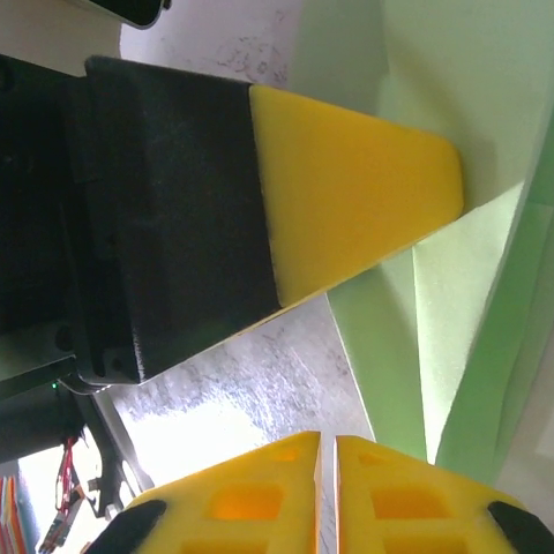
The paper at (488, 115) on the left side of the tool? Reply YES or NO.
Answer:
NO
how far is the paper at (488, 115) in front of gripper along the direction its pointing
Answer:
3.0 cm
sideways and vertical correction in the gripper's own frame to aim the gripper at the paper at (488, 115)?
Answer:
right 3.3 cm / up 6.4 cm
